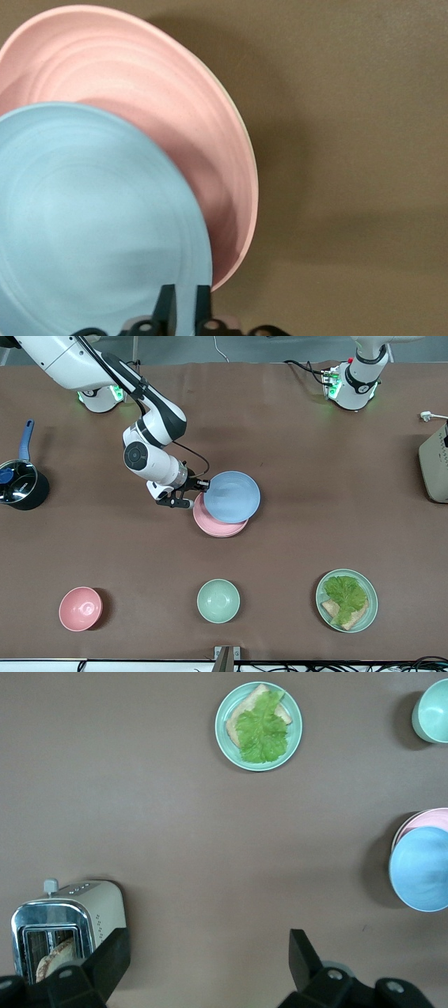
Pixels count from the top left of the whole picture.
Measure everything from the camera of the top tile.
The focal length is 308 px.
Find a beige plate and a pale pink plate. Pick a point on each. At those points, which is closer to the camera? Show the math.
Beige plate: at (240, 123), depth ≈ 16.5 cm
Pale pink plate: at (132, 87), depth ≈ 18.7 cm
Compare the depths: 16.5 < 18.7
Answer: beige plate
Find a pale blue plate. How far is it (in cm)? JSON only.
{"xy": [77, 229], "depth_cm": 20.7}
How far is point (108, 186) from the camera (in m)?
0.189
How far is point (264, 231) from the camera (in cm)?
20.9
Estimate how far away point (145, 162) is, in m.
0.173
